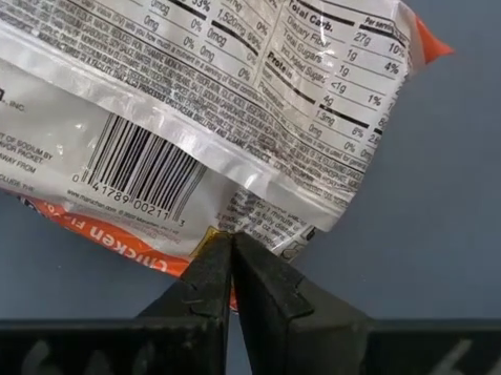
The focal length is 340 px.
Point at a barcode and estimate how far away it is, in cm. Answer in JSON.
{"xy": [140, 165], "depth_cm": 9.3}
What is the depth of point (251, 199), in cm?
10.0
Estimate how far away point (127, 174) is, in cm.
9.4
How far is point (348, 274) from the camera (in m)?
0.119
